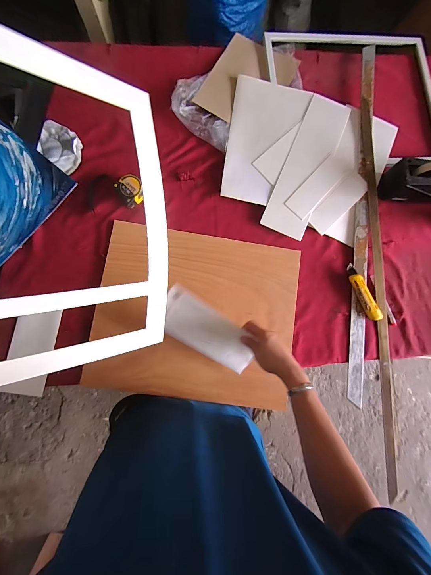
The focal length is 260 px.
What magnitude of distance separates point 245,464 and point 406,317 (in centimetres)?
59.6

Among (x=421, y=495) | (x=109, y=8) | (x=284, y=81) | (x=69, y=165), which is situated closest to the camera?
(x=69, y=165)

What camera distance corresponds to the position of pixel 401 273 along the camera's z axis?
2.329 ft

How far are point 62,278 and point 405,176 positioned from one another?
88.4cm

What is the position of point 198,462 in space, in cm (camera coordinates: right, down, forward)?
(-2.3, 22.9, 34.3)

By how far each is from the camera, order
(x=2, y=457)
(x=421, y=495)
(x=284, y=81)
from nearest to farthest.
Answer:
1. (x=284, y=81)
2. (x=2, y=457)
3. (x=421, y=495)

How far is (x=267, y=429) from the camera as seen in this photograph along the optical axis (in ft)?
4.411

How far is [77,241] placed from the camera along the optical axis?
2.111 feet

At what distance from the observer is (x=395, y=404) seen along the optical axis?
1.444 meters

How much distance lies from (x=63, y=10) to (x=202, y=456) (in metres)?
2.208

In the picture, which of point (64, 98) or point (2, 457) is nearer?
point (64, 98)

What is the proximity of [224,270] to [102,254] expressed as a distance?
0.301 m

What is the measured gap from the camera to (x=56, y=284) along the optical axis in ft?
2.052

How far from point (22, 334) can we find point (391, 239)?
37.90 inches

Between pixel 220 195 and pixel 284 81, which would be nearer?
pixel 220 195

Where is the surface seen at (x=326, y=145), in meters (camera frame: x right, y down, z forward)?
(0.306, -0.390, 0.718)

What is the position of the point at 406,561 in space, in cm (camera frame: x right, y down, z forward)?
(18.5, 26.5, 25.3)

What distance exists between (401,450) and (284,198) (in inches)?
61.48

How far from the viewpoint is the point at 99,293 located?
0.390 meters

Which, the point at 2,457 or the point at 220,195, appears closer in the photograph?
the point at 220,195

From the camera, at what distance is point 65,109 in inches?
27.27

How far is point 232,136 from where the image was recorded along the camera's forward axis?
0.696 metres

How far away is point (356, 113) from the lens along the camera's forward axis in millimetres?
741
